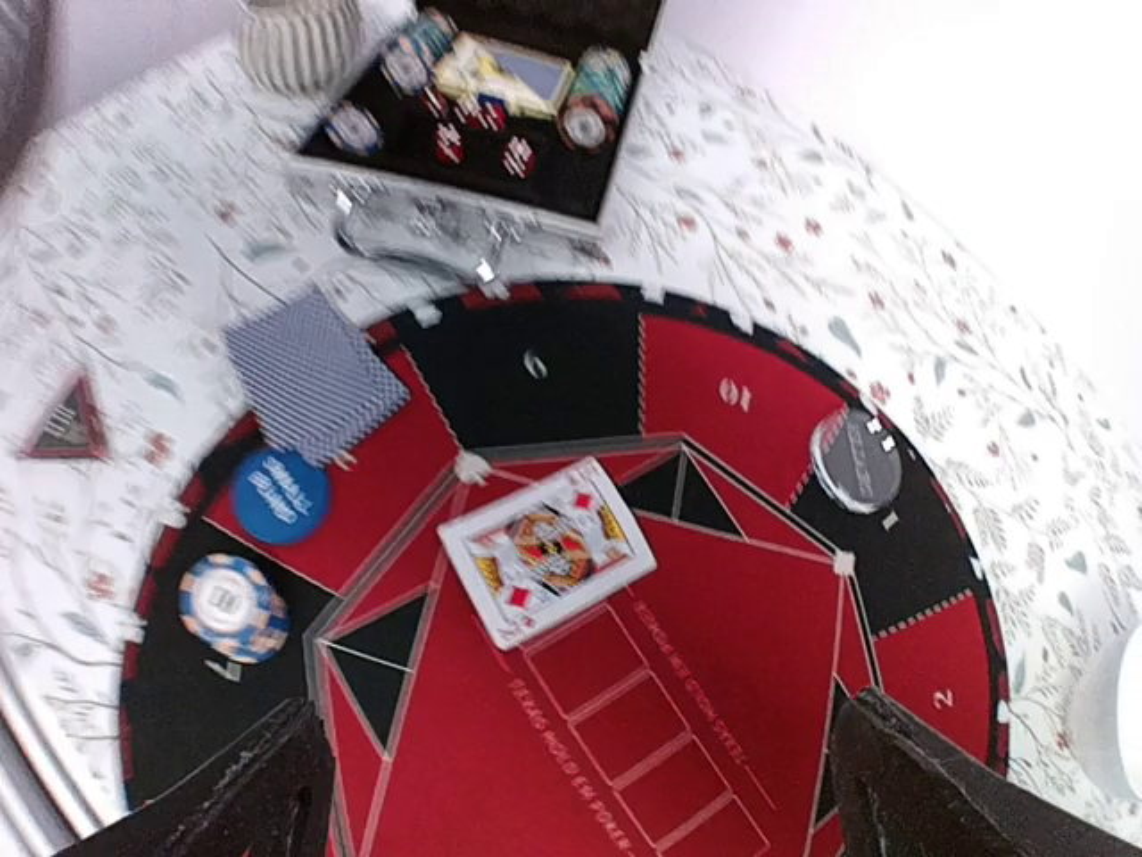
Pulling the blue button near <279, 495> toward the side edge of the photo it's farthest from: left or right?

Right

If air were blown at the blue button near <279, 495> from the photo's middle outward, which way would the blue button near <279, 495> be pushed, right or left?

Left

